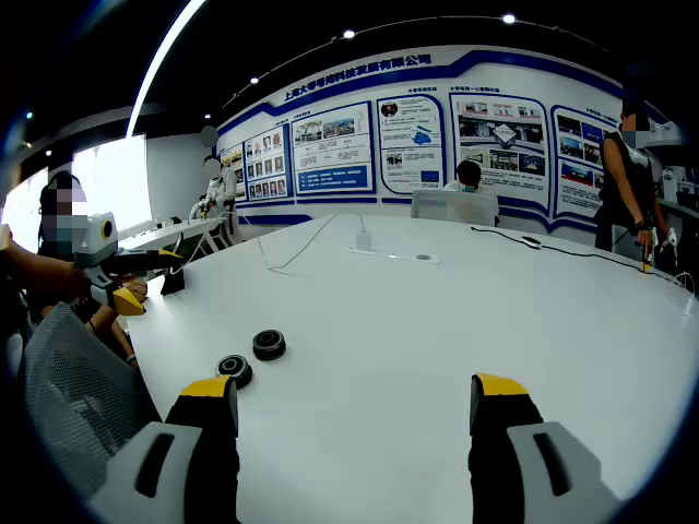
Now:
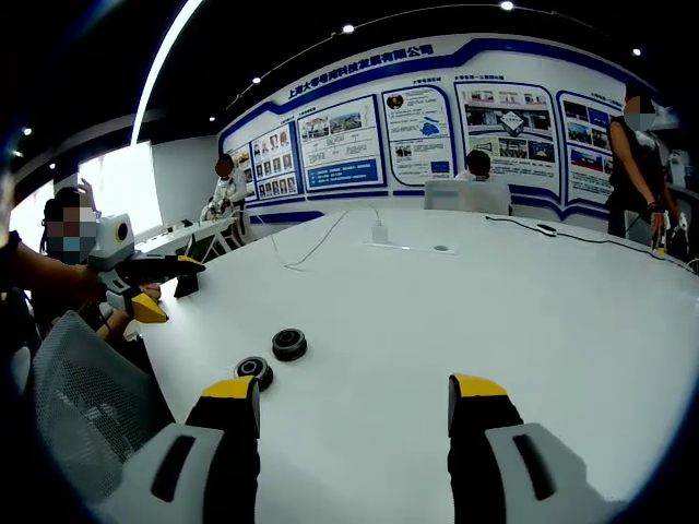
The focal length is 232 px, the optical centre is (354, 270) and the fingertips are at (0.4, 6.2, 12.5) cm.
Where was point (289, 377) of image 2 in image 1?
[269, 376]
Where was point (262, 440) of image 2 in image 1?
[241, 439]
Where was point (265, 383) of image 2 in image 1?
[244, 382]
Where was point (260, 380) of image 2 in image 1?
[238, 379]
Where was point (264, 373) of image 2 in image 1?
[243, 372]
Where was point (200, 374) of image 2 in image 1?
[183, 372]
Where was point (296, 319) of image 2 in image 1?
[279, 321]
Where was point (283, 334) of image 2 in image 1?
[263, 335]
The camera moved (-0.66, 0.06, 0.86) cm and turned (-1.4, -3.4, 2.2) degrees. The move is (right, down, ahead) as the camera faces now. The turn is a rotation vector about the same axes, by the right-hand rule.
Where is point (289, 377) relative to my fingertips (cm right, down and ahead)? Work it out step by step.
Same point in image 1: (269, 376)
Lens distortion: too large to triangulate
Depth by eye ≈ 22.9 cm
Right of the camera ≈ -7.1 cm
Down from the camera ≈ 11.8 cm
Offset = (right, down, depth) − fingertips = (-7.1, 11.8, 22.9) − (0.4, 6.2, 12.5) = (-7.5, 5.6, 10.4) cm
Is that point where the fingertips would close? no
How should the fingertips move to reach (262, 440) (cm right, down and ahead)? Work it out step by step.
Same point in image 1: (241, 439)
Lens distortion: too large to triangulate
Depth by eye ≈ 15.2 cm
Right of the camera ≈ -8.1 cm
Down from the camera ≈ 15.1 cm
Offset = (right, down, depth) − fingertips = (-8.1, 15.1, 15.2) − (0.4, 6.2, 12.5) = (-8.5, 8.9, 2.7) cm
Is that point where the fingertips would close? no
